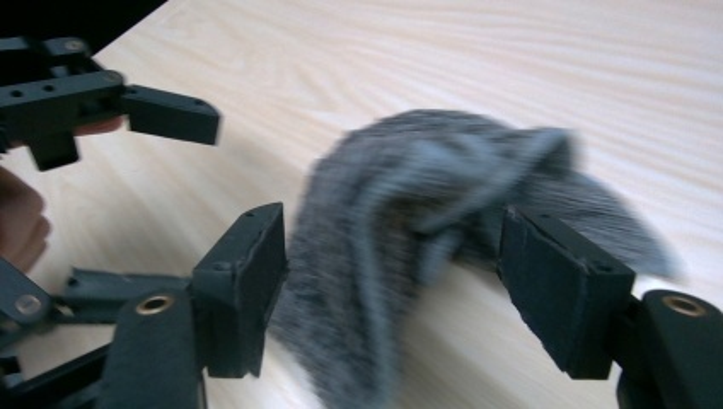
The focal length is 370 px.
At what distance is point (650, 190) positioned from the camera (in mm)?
174

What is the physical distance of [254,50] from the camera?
12.63 inches

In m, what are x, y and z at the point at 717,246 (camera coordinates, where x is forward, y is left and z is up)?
(0.156, -0.150, -0.018)

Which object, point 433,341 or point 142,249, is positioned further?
point 142,249

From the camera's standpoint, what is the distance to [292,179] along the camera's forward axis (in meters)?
0.23

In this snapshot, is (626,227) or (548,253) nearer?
(548,253)

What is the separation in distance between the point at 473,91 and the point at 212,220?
0.604ft

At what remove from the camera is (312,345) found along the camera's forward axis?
15.4cm

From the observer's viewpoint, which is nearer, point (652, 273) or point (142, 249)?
point (652, 273)

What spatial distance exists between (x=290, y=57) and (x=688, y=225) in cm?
27.7

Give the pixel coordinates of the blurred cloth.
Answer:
(401, 186)

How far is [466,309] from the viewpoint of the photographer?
0.17 m

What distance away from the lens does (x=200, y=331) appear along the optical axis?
68 millimetres

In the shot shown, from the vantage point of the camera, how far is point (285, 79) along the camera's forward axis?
28.9cm

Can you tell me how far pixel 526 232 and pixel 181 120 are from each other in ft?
0.54

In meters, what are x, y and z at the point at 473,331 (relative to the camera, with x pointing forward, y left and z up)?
(0.162, -0.049, -0.056)

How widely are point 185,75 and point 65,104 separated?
0.20m

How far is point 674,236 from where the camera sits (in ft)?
0.53
